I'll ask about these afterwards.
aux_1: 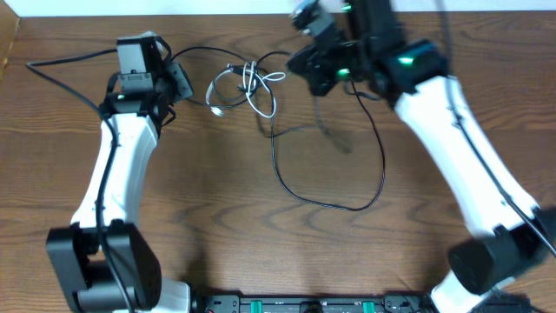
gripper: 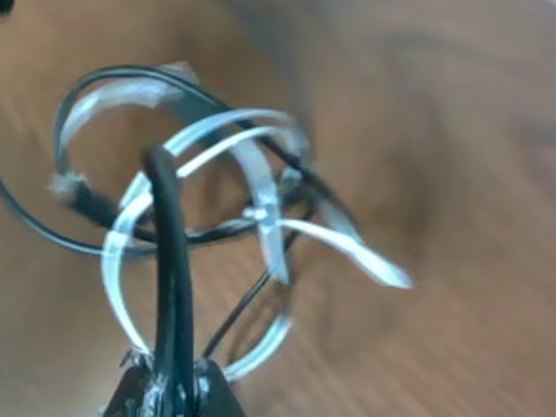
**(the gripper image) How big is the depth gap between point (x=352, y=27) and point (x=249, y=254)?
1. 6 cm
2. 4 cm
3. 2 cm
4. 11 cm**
1

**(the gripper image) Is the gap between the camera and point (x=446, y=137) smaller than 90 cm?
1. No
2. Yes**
2

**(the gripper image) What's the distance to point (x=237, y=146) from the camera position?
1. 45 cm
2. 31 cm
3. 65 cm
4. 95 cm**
1

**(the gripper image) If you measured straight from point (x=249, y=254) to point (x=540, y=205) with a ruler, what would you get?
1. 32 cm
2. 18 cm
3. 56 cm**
2

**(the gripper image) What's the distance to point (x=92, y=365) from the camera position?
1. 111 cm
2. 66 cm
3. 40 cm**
3

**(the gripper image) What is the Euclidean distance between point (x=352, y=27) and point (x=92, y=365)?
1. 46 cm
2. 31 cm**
2

